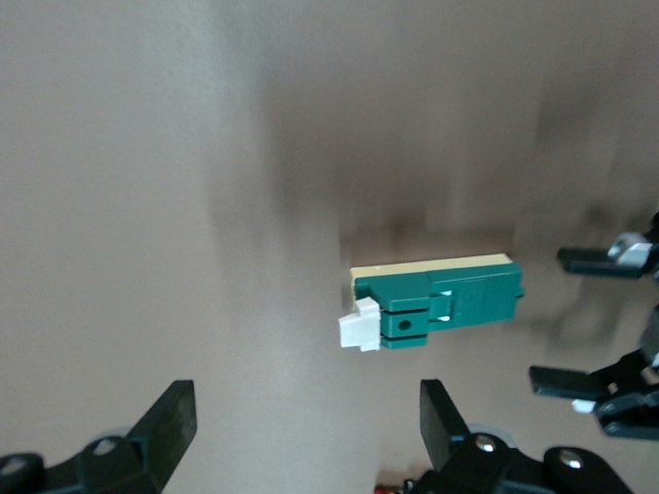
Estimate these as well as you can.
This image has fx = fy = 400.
Estimate the camera's range to the point at (560,326). Round it.

Around 0.34m.

How far away does the load switch near (452,298) sit from the point where this was shot? Round it.

Roughly 0.28m.

From where this photo was taken, how far away is the point at (633,434)? Round it.

The depth is 0.25m.

How far does the point at (153,77) sit from the load switch near (452,298)? Round it.

I get 0.24m.

Can you tell how far the point at (153,77) is from the camera? Round it.

0.23m.

between the point at (43,472) and the point at (386,116) which is further from camera

The more distant is the point at (386,116).

